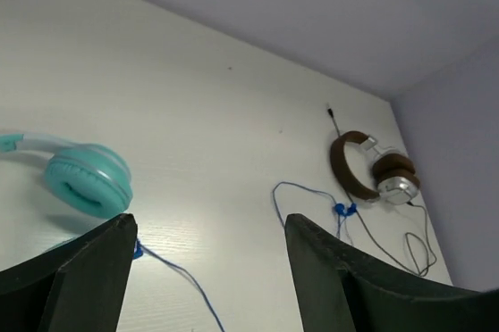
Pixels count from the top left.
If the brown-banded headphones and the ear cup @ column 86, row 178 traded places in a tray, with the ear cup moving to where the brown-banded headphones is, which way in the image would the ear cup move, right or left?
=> right
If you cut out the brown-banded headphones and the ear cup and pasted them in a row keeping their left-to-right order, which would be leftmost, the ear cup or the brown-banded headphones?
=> the ear cup
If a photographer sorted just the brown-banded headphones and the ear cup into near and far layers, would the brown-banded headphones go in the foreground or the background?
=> the background
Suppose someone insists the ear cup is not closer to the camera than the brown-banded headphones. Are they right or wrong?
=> wrong
